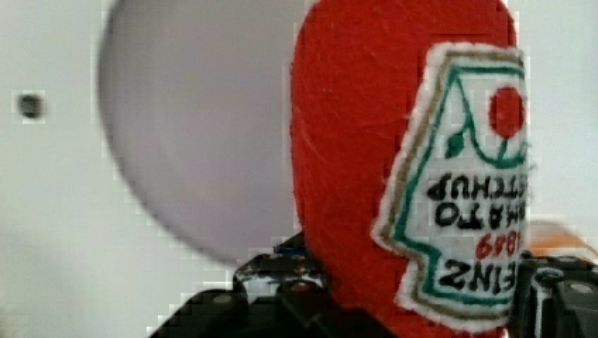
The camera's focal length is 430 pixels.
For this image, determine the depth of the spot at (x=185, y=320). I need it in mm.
Roughly 95 mm.

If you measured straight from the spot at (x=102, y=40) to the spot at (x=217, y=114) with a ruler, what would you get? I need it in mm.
~94 mm

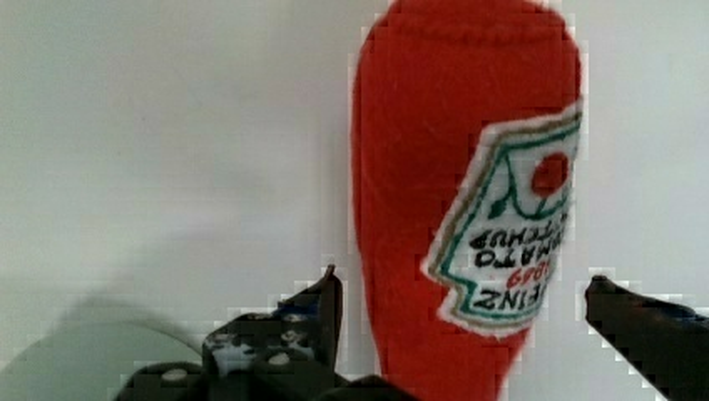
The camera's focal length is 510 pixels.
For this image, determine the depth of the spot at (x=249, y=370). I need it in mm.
Roughly 104 mm.

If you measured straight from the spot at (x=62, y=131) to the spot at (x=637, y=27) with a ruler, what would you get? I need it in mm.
~217 mm

